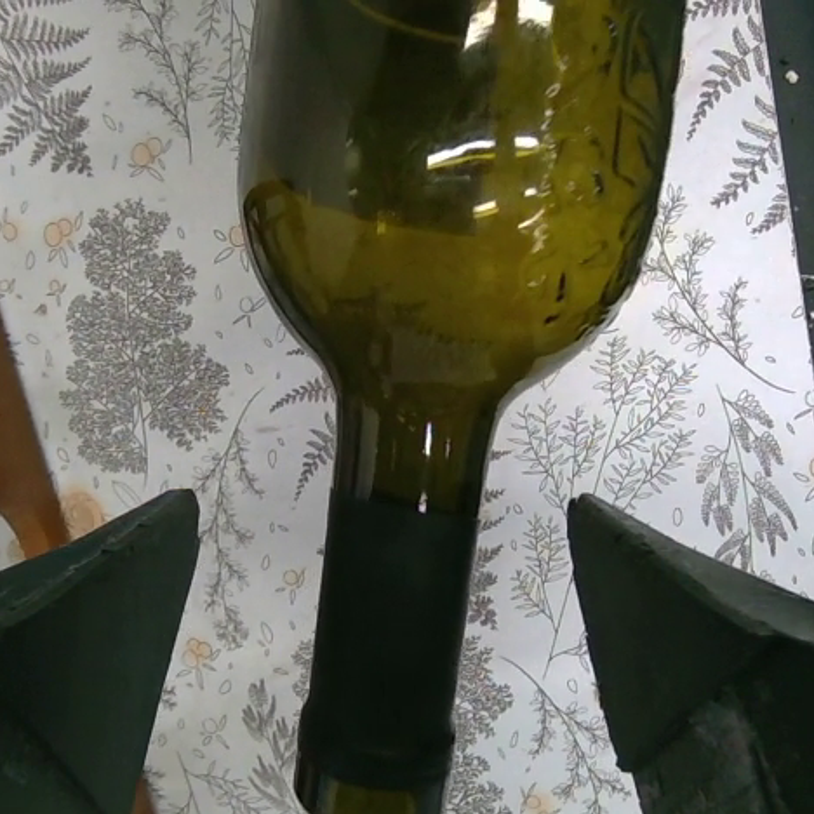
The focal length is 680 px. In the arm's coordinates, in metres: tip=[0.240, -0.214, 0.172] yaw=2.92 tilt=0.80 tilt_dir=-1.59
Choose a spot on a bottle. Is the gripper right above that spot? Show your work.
Bottle: at (453, 157)
Going straight down, the gripper lands at: (380, 511)
Gap right in the picture: about 0.019 m
Gap up in the picture: about 0.063 m
Picture right, in the arm's axes = (cos(yaw), sin(yaw)) = (cos(2.92), sin(2.92)) = (-0.976, 0.220)
Picture up, in the arm's axes = (-sin(yaw), cos(yaw)) = (-0.220, -0.976)
Move = gap right * picture right + gap up * picture up = 0.019 * (-0.976, 0.220) + 0.063 * (-0.220, -0.976) = (-0.032, -0.057) m
Goal = tip + move = (0.240, -0.214) + (-0.032, -0.057) = (0.208, -0.271) m
Distance to move = sqrt((-0.032)^2 + (-0.057)^2) = 0.065 m
Lined up (within 0.02 m)? 0.065 >= 0.02, so no
